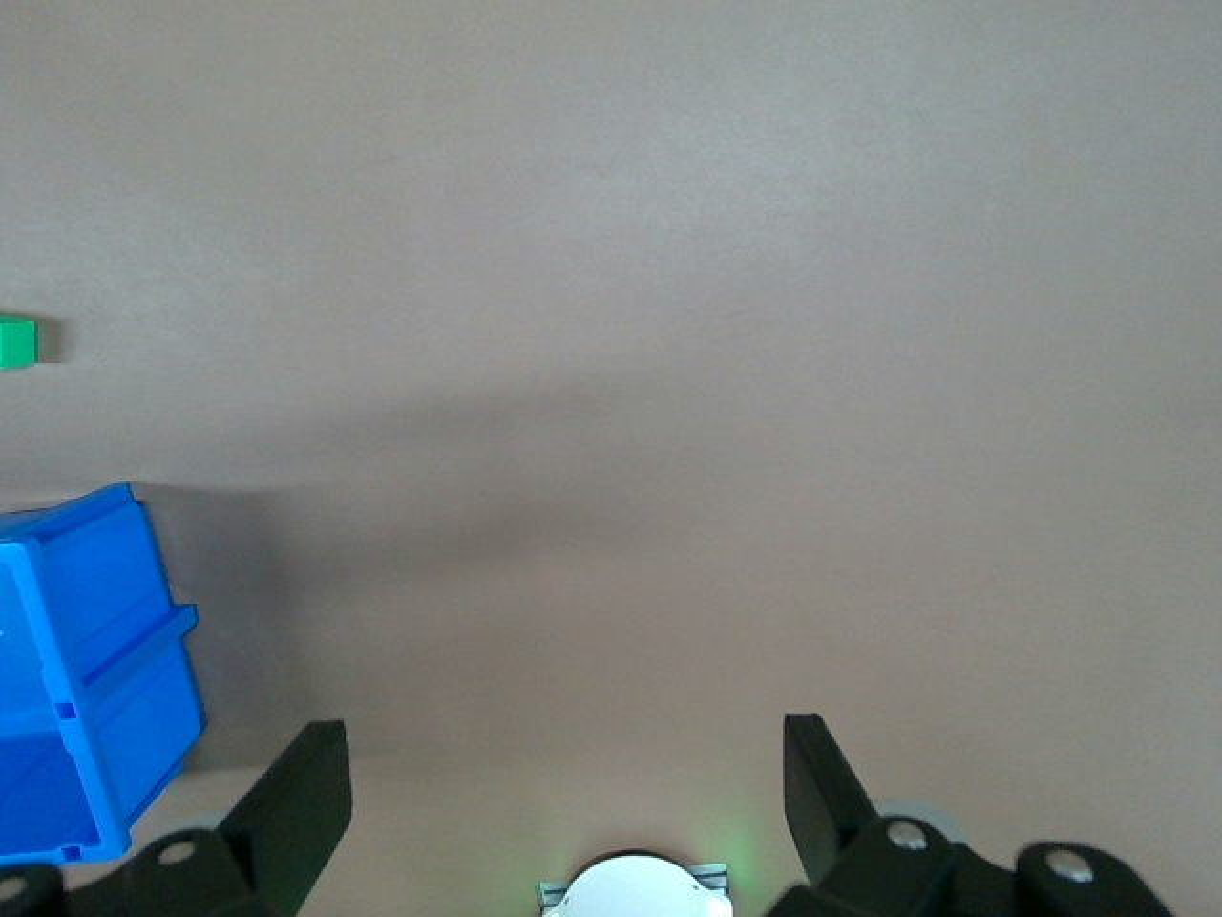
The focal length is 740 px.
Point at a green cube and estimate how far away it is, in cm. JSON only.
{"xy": [20, 333], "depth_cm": 56.7}
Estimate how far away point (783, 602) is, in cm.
63.7
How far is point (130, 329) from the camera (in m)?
0.587
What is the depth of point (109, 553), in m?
0.572
